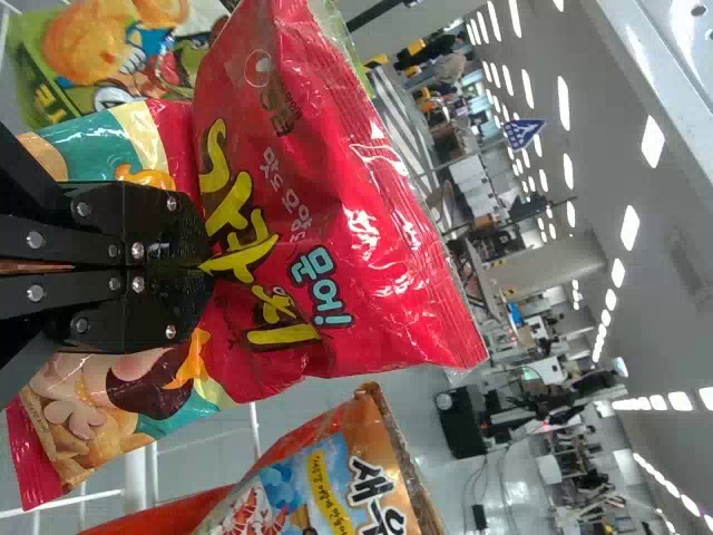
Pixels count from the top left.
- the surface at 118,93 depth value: 27.4 cm
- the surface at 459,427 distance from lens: 366.9 cm
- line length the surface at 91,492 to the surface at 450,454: 378.0 cm
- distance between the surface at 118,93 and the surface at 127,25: 4.7 cm
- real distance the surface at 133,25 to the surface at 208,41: 4.9 cm
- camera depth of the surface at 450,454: 362.6 cm
